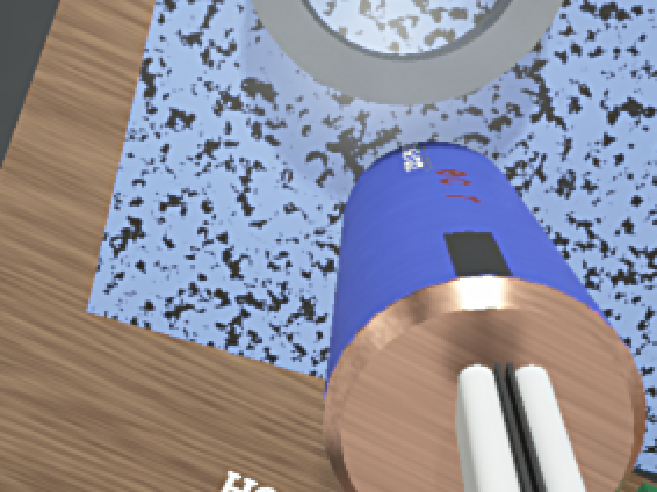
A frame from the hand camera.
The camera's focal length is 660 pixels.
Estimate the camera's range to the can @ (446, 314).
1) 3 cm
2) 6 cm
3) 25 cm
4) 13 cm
4

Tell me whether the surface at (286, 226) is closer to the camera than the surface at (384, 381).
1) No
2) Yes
1

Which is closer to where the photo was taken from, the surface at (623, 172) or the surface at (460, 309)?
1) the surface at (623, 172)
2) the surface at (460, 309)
2

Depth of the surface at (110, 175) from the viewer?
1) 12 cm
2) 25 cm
2

